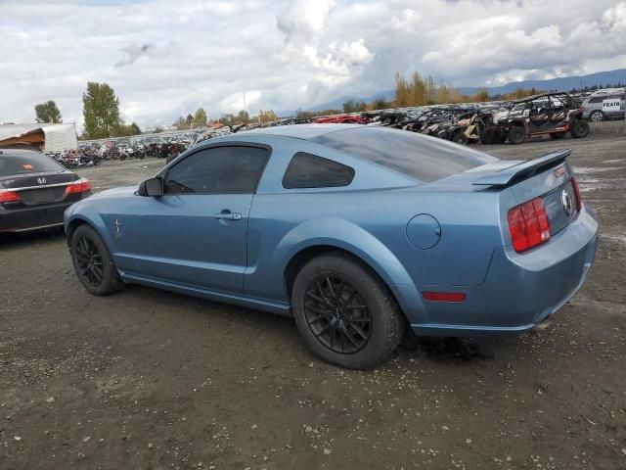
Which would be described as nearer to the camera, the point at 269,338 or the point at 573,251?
the point at 573,251

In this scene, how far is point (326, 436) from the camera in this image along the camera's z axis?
2.55 meters

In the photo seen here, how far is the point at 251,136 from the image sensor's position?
3707mm

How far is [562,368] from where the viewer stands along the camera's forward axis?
2.99m

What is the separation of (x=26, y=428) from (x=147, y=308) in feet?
5.65

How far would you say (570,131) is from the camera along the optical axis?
19766mm

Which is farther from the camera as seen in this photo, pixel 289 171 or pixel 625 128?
pixel 625 128

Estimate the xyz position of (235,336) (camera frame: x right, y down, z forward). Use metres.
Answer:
(-0.56, 0.73, 3.79)

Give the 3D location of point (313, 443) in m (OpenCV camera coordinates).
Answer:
(0.00, 0.99, 2.51)

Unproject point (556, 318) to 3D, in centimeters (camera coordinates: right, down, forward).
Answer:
(170, 58, 367)

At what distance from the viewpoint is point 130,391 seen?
10.2ft

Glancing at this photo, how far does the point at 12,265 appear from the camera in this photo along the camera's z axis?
644 centimetres

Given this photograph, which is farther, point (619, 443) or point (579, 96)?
point (579, 96)

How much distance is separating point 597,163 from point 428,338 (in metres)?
10.6

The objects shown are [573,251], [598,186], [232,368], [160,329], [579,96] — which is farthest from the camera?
[579,96]

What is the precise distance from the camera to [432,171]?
3.15 m

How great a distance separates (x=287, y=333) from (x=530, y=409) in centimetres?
173

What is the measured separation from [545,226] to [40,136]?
4697 centimetres

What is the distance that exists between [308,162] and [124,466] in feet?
6.44

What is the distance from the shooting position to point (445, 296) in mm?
2707

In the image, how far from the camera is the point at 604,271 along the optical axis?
14.9 ft

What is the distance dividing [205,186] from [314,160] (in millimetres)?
975

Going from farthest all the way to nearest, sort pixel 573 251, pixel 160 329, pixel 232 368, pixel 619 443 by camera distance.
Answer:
pixel 160 329 → pixel 232 368 → pixel 573 251 → pixel 619 443
